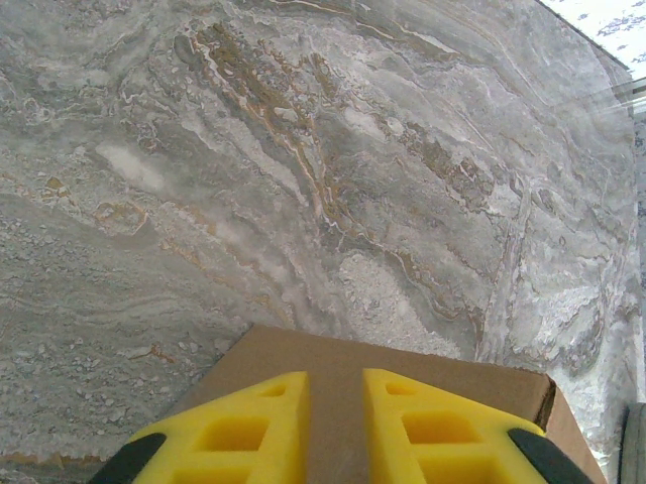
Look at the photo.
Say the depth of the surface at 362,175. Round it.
28 cm
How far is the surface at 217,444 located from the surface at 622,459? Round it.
62 cm
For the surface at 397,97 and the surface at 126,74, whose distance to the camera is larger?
the surface at 397,97
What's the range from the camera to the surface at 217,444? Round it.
7 cm
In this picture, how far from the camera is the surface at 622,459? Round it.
49 cm
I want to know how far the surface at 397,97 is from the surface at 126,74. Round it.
19 cm
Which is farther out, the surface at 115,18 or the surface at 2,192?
the surface at 115,18
